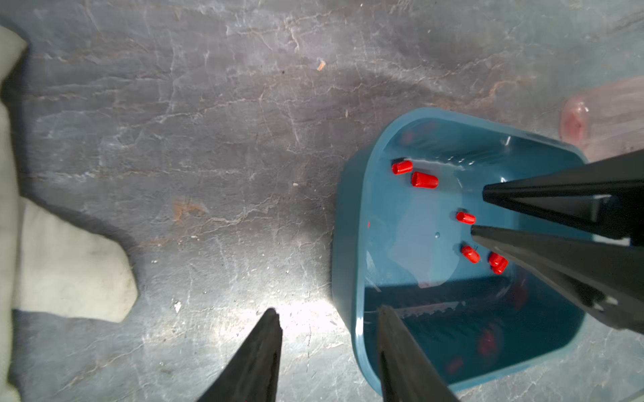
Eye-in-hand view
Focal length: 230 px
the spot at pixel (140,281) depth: 137mm.
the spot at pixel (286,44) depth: 166mm.
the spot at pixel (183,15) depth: 143mm.
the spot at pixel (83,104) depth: 127mm.
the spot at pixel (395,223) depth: 200mm.
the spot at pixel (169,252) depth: 142mm.
